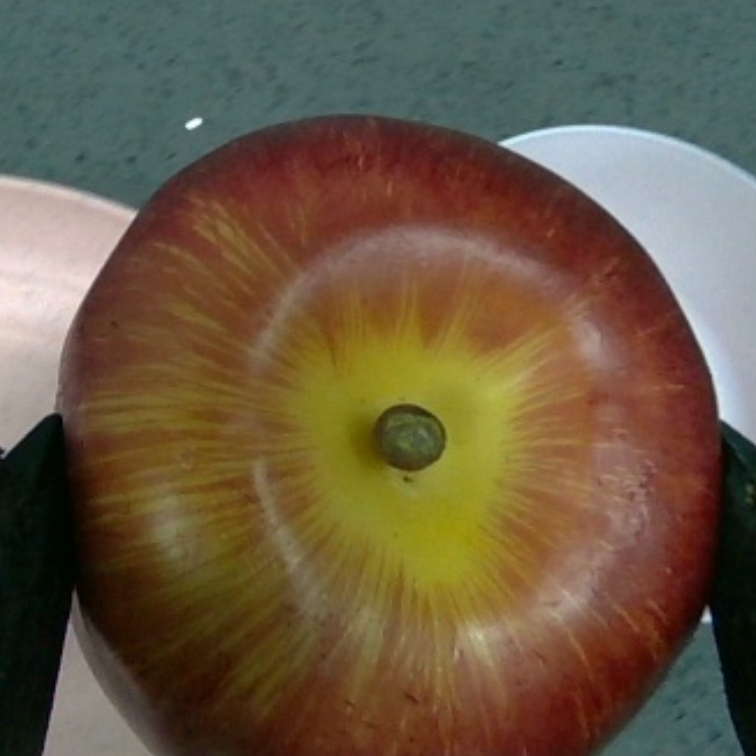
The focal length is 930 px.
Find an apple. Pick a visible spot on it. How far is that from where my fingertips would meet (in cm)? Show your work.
Where the fingertips would meet: at (386, 455), depth ≈ 10.2 cm
Apple: at (390, 411), depth ≈ 8.4 cm
Forward = object depth − fingertip depth = 8.4 − 10.2 = -1.8 cm
Right of the fingertips ≈ -0.1 cm
Down from the fingertips ≈ -0.7 cm
Straight-line distance = √(forward² + right² + down²) = √((-1.8)² + (-0.1)² + (-0.7)²) = 1.9 cm
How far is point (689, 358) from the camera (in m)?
0.09
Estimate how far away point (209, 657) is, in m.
0.08
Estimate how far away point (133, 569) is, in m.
0.08
